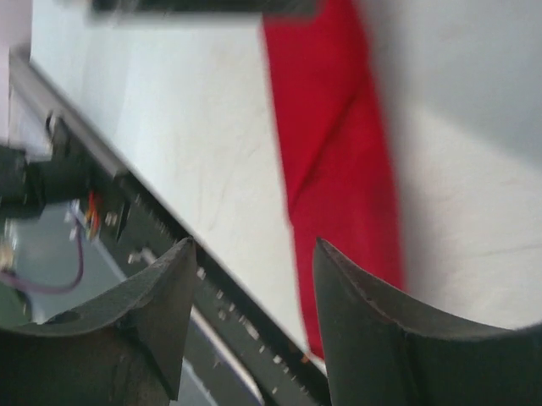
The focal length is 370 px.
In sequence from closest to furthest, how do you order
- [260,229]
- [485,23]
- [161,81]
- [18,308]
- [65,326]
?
[65,326]
[485,23]
[260,229]
[161,81]
[18,308]

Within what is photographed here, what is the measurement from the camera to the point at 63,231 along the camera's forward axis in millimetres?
584

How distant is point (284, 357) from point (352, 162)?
0.601ft

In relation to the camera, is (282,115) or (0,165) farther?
(0,165)

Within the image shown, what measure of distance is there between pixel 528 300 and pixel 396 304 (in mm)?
154

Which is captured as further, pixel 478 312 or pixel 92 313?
pixel 478 312

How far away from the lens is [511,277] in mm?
195

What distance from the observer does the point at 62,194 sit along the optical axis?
17.32 inches

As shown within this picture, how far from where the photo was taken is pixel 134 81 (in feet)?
1.253

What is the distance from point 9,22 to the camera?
22.52 inches

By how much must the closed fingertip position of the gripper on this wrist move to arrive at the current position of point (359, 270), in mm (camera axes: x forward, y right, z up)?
(-40, 33, -3)

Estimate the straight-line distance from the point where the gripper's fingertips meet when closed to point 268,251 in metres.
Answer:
0.155

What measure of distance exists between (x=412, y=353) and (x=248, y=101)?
256mm

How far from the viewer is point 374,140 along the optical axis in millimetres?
222

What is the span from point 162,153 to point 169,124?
3.4 cm

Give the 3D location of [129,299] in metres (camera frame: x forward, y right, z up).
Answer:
(0.083, -0.033, -0.022)

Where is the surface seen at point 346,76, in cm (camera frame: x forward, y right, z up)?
(22.1, 4.5, 7.6)

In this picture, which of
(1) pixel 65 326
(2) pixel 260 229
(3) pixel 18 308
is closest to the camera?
(1) pixel 65 326

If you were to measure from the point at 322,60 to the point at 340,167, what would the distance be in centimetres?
6.8

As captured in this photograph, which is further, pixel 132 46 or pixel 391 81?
pixel 132 46

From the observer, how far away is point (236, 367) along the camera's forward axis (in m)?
0.358

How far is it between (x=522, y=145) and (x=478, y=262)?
0.066 metres

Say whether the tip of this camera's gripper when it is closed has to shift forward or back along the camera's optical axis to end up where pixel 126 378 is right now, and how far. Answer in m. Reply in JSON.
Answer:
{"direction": "back", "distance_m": 0.083}

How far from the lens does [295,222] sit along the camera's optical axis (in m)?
0.273

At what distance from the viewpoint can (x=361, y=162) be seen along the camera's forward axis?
0.228 m

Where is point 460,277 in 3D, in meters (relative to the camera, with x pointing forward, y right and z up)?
(0.211, 0.108, -0.043)

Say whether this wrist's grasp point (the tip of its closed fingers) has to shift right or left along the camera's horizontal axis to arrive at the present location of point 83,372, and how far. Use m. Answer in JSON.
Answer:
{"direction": "left", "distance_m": 0.020}
